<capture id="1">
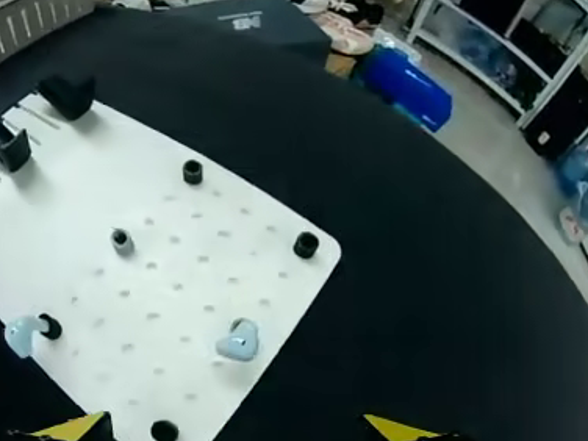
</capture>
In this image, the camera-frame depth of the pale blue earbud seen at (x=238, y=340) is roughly 12.1 centimetres.
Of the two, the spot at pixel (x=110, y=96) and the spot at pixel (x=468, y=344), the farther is the spot at pixel (x=110, y=96).
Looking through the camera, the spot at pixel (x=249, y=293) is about 16.6 centimetres away.
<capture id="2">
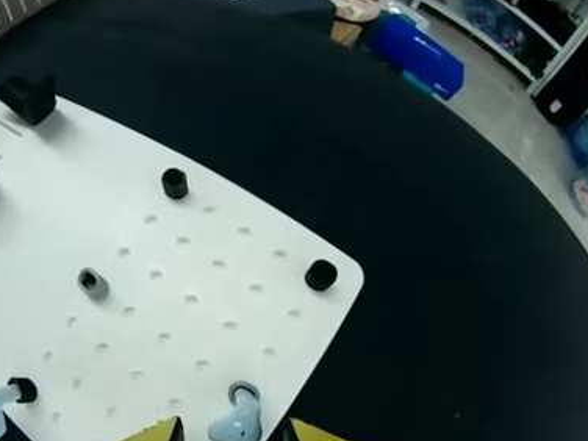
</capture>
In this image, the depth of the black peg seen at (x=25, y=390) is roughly 9.0 centimetres.
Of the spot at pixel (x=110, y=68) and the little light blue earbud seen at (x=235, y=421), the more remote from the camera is the spot at pixel (x=110, y=68).
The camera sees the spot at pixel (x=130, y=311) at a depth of 12.4 centimetres.
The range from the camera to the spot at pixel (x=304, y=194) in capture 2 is 17.7 centimetres.
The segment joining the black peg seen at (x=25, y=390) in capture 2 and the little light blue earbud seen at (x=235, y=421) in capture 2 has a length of 9.4 centimetres.
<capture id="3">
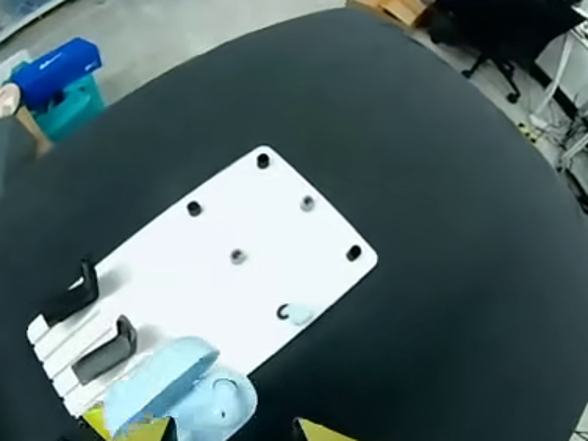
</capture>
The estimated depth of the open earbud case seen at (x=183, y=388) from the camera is 9.4 centimetres.
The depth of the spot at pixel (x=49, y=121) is 91.2 centimetres.
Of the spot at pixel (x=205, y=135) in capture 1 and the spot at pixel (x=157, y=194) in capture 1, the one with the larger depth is the spot at pixel (x=205, y=135) in capture 1.
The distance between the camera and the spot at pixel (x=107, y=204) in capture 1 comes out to 17.5 centimetres.
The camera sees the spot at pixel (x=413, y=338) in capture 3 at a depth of 27.0 centimetres.
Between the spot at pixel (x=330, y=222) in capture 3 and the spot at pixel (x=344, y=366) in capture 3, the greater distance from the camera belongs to the spot at pixel (x=330, y=222) in capture 3.
